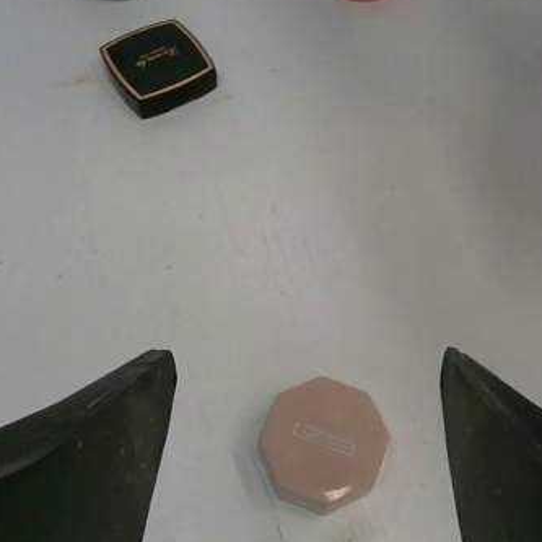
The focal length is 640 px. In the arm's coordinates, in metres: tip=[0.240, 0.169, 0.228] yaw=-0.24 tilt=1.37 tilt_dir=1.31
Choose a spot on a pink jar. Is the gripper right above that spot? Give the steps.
Pink jar: pixel (323, 443)
Where the gripper would land: (271, 511)
Offset right in the picture ≈ 0.024 m
Offset up in the picture ≈ 0.031 m
Picture right, in the arm's axes = (cos(yaw), sin(yaw)) = (cos(-0.24), sin(-0.24)) = (0.971, -0.238)
Picture up, in the arm's axes = (-sin(yaw), cos(yaw)) = (0.238, 0.971)
Move = offset right * picture right + offset up * picture up = 0.024 * (0.971, -0.238) + 0.031 * (0.238, 0.971) = (0.031, 0.024) m
Goal = tip + move = (0.240, 0.169) + (0.031, 0.024) = (0.271, 0.193) m
Length of the move = sqrt(0.031^2 + 0.024^2) = 0.039 m
Lined up (within 0.02 m)? 0.039 >= 0.02, so no
